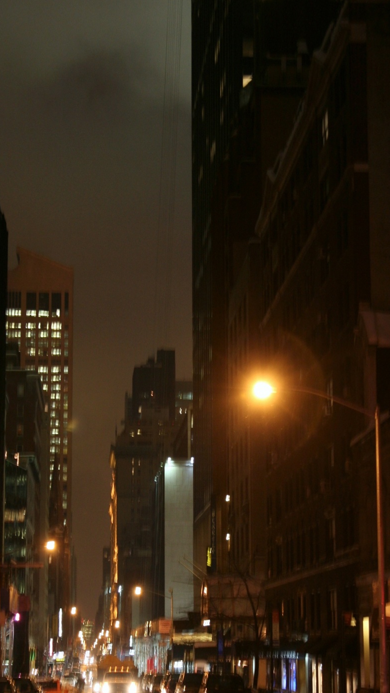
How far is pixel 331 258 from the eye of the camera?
57.4 metres

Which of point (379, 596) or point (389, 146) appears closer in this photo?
point (379, 596)

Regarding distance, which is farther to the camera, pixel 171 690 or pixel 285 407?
pixel 285 407

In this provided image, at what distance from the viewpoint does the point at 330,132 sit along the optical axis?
191ft

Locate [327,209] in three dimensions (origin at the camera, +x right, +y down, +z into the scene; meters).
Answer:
(6.27, -6.47, 57.98)

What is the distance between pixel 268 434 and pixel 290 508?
11466mm

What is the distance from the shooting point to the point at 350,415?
52.2 m

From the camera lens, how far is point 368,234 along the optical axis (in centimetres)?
5222

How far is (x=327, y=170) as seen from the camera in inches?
2311

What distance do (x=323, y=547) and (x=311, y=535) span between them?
3.04 meters

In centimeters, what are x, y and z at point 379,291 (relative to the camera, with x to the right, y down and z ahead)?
(768, -227, 5116)

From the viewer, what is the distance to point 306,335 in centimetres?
6300

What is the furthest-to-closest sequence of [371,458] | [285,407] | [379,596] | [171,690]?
[285,407], [171,690], [371,458], [379,596]

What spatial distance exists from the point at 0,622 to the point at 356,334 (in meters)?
19.1

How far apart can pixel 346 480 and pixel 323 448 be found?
5483 millimetres

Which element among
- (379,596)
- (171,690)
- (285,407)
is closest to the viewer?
(379,596)

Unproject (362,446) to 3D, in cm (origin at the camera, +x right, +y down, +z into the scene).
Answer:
(663, 395, 4832)

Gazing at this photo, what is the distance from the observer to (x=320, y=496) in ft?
192

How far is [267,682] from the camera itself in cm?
7559

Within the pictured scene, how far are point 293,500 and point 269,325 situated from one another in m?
13.7

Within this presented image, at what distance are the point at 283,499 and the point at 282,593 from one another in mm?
5778

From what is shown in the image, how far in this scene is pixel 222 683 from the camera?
45.8 metres
